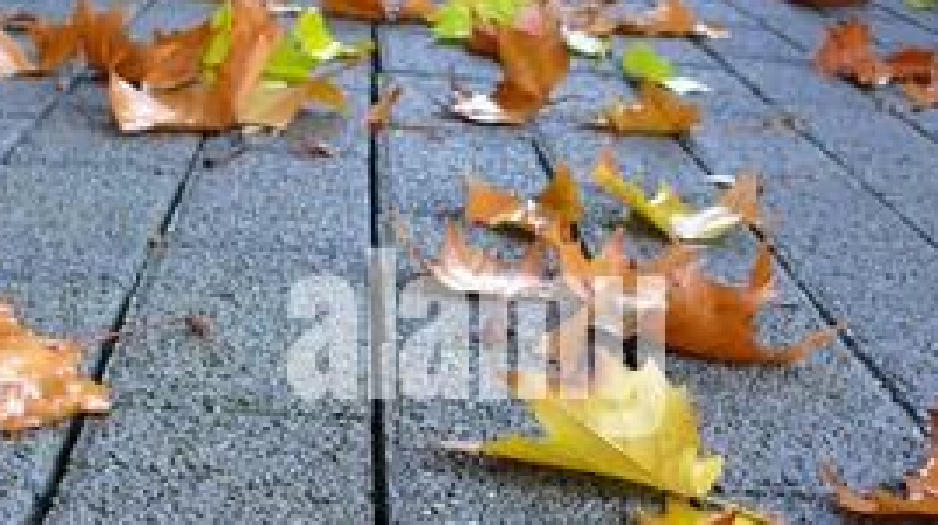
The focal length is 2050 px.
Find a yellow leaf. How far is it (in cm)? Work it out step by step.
Pixel: (610, 428)
Edges: (449, 442), (722, 460)
Apparent size = √((722 - 449)² + (460 - 442)²) = 274 px
Physical size ≈ 9.4 cm
Distance = focal length × physical size / apparent size = 2050 × 9.4 / 274 = 70.3 cm
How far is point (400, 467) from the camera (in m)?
0.738
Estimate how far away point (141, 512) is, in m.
0.688
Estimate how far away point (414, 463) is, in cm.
74.1
